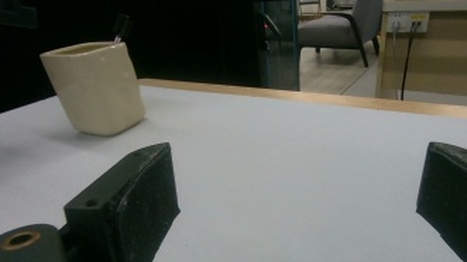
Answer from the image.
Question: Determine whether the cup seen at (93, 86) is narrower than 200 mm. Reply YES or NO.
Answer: YES

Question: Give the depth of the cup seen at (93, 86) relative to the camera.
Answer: 375 mm

